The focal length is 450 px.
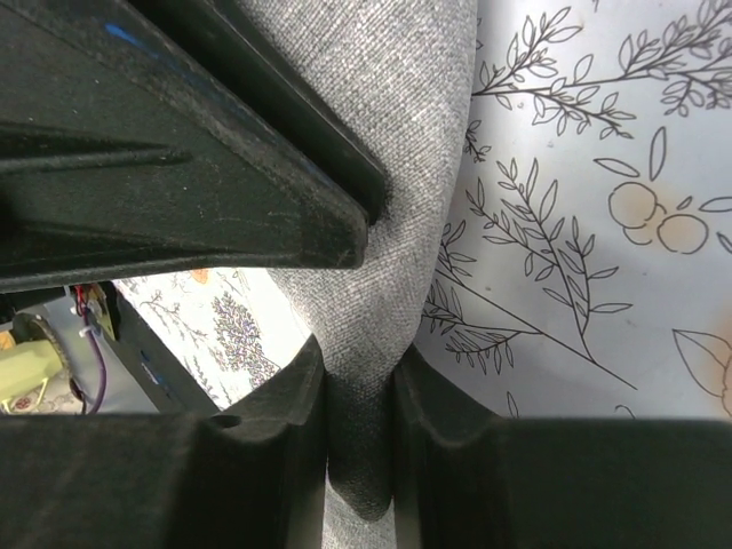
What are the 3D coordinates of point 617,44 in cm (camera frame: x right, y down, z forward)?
(4.7, -4.4, 8.3)

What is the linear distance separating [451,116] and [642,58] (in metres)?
0.04

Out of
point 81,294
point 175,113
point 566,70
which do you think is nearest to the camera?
point 175,113

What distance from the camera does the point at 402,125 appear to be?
0.310 feet

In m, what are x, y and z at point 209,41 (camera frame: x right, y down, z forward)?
(-0.026, -0.040, 0.074)

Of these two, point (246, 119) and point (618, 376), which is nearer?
point (246, 119)

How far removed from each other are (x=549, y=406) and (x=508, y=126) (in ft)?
0.24

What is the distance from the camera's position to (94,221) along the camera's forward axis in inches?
3.29

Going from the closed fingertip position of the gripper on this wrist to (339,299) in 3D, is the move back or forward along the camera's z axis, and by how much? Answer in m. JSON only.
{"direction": "back", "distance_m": 0.042}

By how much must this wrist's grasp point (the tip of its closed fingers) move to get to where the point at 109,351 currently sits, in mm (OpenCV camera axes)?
(-290, 63, 356)

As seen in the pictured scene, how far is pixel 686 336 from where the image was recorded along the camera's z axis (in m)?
0.09

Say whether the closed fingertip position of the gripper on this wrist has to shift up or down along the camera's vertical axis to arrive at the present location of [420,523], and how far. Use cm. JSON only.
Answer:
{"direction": "down", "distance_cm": 1.9}

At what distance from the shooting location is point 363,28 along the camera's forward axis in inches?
3.57

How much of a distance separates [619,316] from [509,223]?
0.107 feet

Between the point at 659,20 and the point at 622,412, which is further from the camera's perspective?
the point at 622,412

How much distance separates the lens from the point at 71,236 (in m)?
0.09

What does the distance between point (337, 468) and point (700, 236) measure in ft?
0.33

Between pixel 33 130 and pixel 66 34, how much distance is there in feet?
0.06

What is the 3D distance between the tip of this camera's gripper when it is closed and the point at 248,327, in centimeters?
10.3

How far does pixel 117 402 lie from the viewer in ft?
1.90

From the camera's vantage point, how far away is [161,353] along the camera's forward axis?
14.25 inches

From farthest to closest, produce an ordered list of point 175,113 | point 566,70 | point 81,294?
point 81,294
point 566,70
point 175,113

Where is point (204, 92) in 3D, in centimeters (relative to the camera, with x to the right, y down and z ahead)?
(-2.4, -2.8, 6.6)

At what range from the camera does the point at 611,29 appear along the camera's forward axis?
8.3 cm

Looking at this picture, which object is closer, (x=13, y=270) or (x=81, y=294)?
(x=13, y=270)

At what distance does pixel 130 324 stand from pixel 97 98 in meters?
0.38

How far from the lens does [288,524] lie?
0.07 metres
